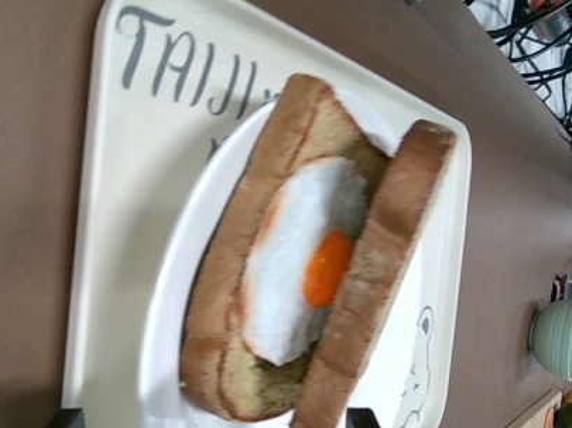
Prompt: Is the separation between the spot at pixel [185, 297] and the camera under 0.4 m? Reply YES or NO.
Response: YES

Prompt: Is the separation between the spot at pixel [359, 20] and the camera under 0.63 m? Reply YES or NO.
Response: YES

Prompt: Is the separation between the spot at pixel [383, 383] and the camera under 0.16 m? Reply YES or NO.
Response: NO

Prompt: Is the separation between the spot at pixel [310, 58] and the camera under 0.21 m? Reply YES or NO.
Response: NO

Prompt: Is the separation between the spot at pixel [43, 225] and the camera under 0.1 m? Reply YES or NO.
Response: NO

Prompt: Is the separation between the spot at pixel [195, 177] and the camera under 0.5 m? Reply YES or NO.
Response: YES

